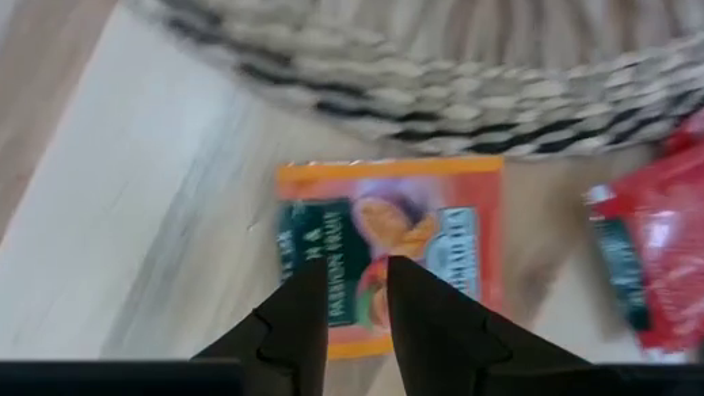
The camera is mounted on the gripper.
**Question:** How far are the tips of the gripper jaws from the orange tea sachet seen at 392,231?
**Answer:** roughly 40 mm

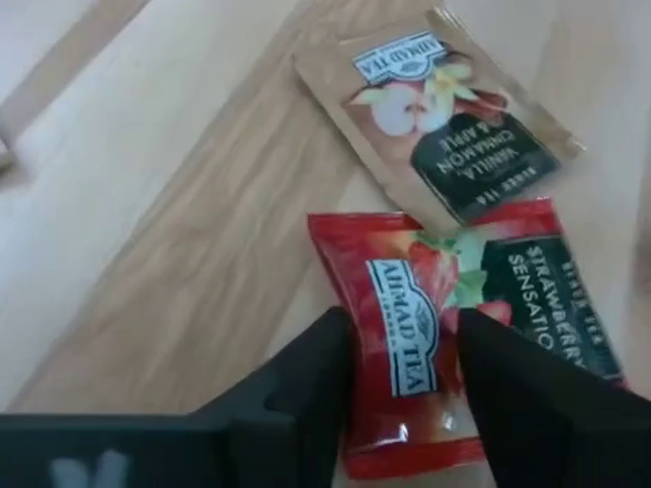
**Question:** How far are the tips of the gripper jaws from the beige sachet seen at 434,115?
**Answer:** roughly 69 mm

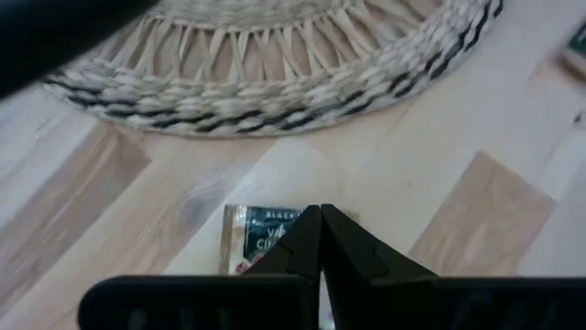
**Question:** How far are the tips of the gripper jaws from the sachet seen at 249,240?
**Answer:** roughly 50 mm

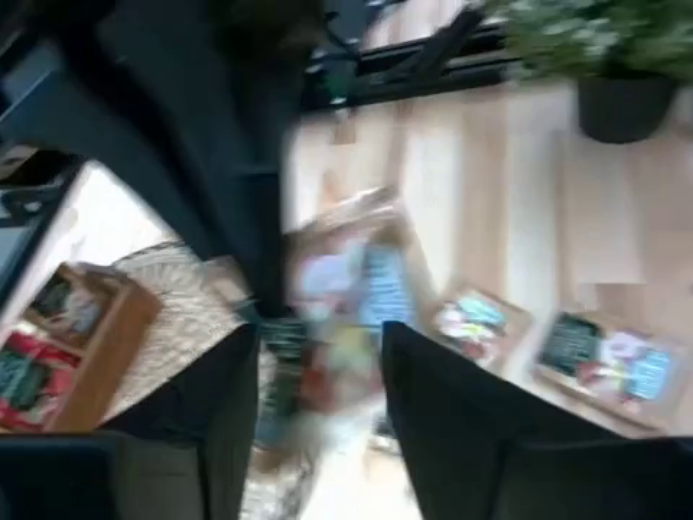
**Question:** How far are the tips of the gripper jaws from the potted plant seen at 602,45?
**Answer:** roughly 289 mm

